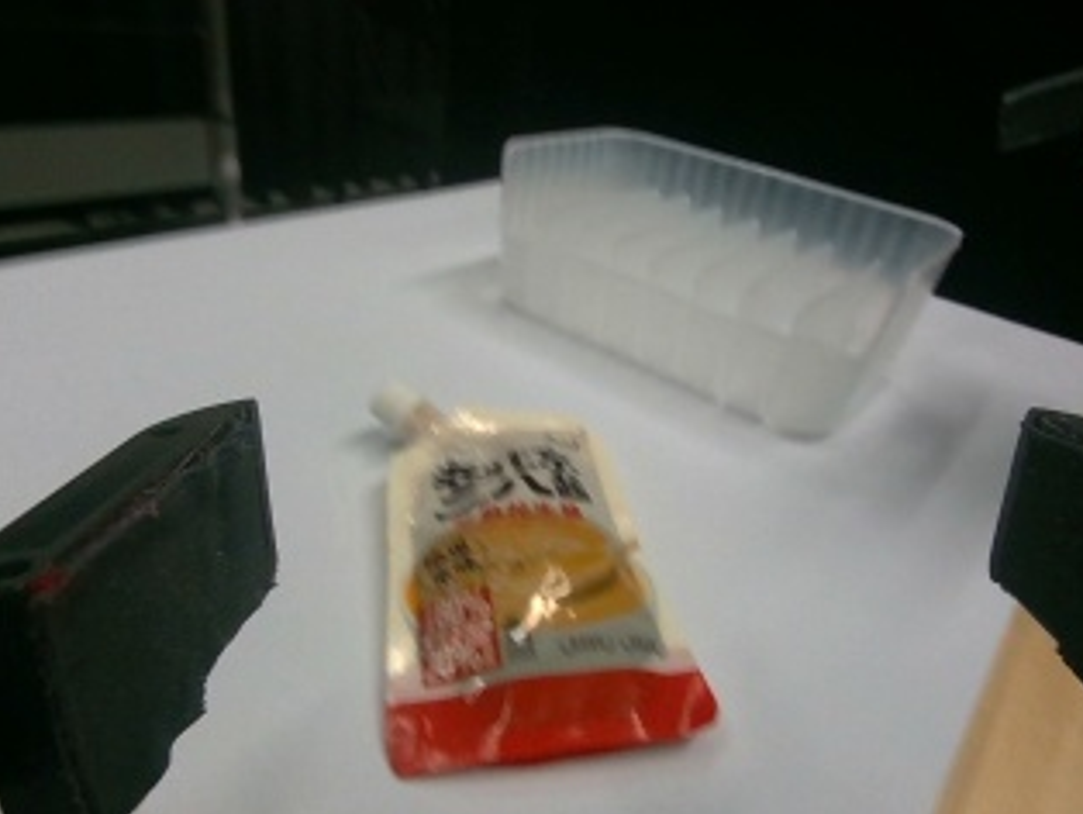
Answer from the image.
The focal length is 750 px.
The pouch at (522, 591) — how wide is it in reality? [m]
0.087m wide.

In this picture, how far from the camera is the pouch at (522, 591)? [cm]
It's 23.4cm away.

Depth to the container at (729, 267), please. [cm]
That's 38.7cm.

